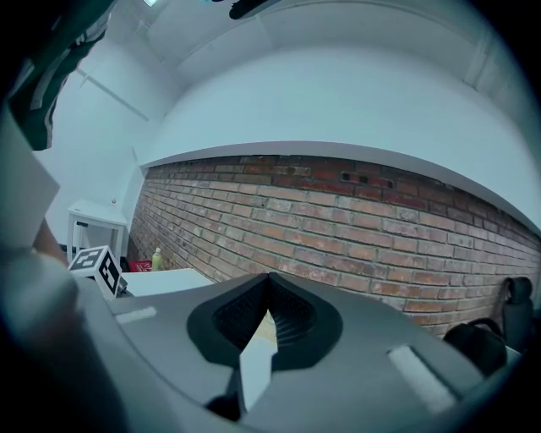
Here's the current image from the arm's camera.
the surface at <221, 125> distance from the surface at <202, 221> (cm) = 57.8
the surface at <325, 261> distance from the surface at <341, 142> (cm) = 43.2
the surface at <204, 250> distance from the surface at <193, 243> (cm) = 10.2
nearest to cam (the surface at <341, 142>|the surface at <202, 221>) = surface at <341, 142>
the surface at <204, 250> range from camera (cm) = 64.7
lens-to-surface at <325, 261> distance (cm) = 44.0
